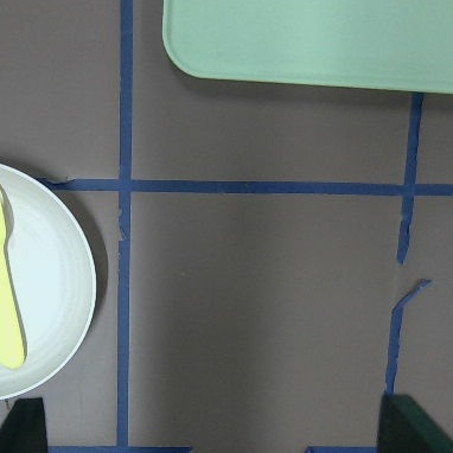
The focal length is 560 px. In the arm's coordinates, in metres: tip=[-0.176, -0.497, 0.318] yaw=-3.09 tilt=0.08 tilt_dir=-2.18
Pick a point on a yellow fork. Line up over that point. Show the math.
Yellow fork: at (1, 291)
Going straight down, the gripper lands at: (174, 269)
Error right in the picture ≈ -0.144 m
Error up in the picture ≈ -0.013 m
Picture right, in the arm's axes = (cos(yaw), sin(yaw)) = (cos(-3.09), sin(-3.09)) = (-0.999, -0.052)
Picture up, in the arm's axes = (-sin(yaw), cos(yaw)) = (0.052, -0.999)
Move = error right × picture right + error up × picture up = -0.144 × (-0.999, -0.052) + (-0.013) × (0.052, -0.999) = (0.143, 0.020) m
New position = tip + move = (-0.176, -0.497) + (0.143, 0.020) = (-0.033, -0.477) m
Distance to move = √(0.143² + 0.020²) = 0.144 m
Lined up before the move (within 0.02 m)? 0.144 ≥ 0.02, so no
